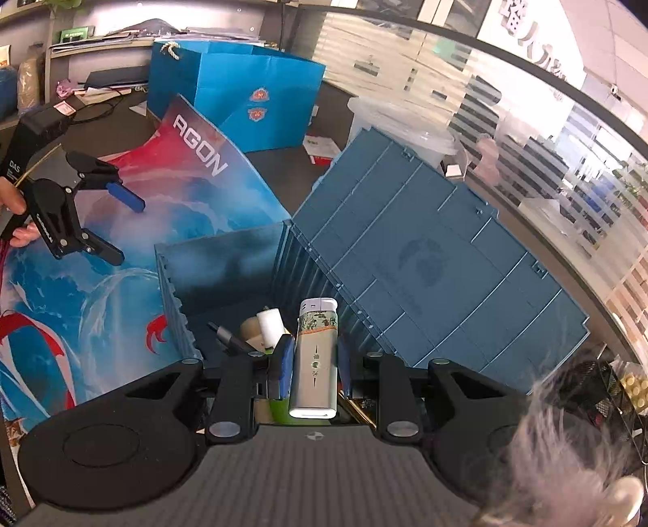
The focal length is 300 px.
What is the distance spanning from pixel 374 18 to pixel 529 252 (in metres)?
0.674

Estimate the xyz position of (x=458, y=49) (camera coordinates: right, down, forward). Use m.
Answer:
(0.260, -0.389, 0.381)

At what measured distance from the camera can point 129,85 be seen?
66.1cm

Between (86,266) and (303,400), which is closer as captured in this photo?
(303,400)

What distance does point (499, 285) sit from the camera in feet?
0.478

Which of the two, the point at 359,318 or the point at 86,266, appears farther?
the point at 86,266

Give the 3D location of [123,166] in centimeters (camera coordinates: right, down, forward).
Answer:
(-31.4, -17.2, 41.1)

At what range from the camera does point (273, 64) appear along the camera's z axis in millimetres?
436

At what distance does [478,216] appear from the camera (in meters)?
0.157

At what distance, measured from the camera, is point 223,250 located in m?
0.228

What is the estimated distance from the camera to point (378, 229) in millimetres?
197

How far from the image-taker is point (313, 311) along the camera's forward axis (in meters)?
0.140

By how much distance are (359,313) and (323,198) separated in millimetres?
92

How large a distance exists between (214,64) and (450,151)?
0.362 metres

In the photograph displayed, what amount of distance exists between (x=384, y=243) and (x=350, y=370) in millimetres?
116

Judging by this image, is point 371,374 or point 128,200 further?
point 128,200

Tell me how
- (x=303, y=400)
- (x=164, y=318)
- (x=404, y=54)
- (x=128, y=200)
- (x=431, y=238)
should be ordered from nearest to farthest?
(x=303, y=400) < (x=431, y=238) < (x=164, y=318) < (x=128, y=200) < (x=404, y=54)

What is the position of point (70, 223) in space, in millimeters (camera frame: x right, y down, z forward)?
(-227, -43, 215)

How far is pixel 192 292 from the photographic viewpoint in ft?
0.793

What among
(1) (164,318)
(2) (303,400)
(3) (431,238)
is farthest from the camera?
(1) (164,318)

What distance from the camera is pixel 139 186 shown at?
0.382 m

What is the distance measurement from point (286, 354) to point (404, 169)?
14.7 cm

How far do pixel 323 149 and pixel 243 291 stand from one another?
0.470m
